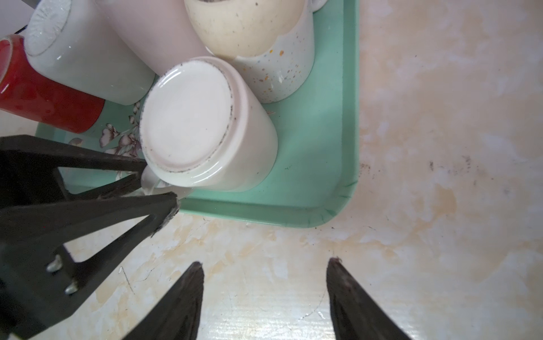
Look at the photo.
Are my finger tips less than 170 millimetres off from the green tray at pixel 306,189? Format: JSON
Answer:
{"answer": true}
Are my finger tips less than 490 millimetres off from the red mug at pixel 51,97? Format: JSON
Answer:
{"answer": true}
